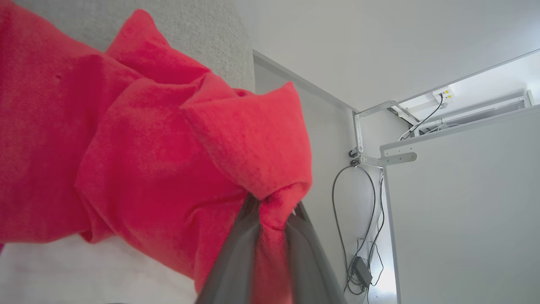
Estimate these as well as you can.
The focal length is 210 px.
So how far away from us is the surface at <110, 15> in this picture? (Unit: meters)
0.17 m
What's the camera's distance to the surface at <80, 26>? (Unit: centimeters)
16 cm
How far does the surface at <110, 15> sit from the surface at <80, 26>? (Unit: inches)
1 in
